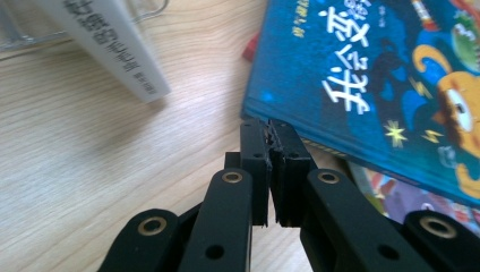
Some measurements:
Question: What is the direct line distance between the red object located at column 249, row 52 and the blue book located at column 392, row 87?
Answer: about 102 mm

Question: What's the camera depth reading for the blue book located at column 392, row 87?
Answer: about 170 mm

